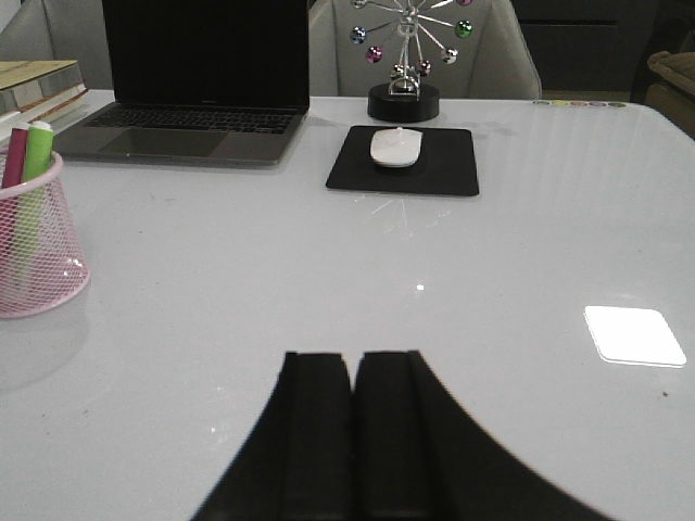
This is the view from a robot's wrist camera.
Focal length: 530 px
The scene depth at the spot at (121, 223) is 0.52 m.
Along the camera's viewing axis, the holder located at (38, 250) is 0.38 m out.
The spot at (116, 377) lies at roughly 0.34 m from the camera.
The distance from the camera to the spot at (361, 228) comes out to 0.50 m.
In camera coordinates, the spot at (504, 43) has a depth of 0.91 m.
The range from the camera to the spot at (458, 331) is 0.38 m.
